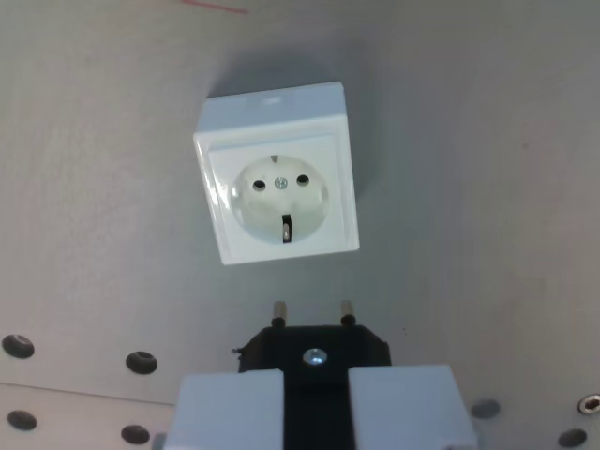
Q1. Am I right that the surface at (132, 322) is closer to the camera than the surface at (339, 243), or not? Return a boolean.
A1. false

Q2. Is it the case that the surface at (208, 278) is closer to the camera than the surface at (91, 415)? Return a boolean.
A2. true

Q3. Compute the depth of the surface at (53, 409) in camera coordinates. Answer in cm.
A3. 35.5 centimetres

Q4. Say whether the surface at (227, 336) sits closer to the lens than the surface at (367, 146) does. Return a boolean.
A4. false

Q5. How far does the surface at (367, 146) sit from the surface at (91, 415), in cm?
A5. 23.7 centimetres

